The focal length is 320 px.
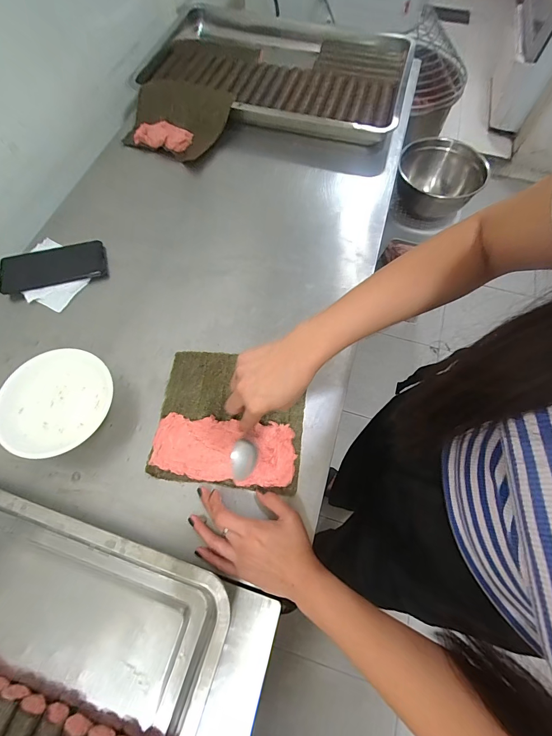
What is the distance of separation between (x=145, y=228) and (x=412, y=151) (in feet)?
3.139

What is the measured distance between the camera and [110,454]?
0.435 metres

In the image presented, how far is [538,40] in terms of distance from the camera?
140.5cm

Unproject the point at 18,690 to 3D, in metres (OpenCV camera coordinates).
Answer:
(-0.262, 0.329, 0.330)

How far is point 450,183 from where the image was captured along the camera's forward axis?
1093 mm

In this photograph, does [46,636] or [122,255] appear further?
[122,255]

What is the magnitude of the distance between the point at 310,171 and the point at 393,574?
0.732m

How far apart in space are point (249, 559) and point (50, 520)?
0.225 meters

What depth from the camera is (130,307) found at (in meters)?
0.524

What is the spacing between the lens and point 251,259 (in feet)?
1.886

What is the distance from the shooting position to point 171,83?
63.1 cm

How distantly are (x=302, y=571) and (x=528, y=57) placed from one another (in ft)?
7.402

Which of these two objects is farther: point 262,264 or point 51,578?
point 262,264

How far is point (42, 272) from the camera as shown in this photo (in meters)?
0.546

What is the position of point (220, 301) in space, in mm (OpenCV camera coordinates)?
(-92, -110, 532)

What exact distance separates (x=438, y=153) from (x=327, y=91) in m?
0.546

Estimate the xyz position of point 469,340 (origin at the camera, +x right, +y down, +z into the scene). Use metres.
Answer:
(0.804, -0.115, 1.342)

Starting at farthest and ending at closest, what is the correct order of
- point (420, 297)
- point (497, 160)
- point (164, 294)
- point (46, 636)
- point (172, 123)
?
1. point (497, 160)
2. point (172, 123)
3. point (164, 294)
4. point (46, 636)
5. point (420, 297)

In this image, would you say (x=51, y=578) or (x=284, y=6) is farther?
(x=284, y=6)

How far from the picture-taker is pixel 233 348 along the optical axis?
1.643ft

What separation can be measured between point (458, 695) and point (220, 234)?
2.108 feet

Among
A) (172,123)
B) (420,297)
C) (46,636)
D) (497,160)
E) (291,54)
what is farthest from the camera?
(497,160)

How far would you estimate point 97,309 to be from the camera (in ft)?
1.724
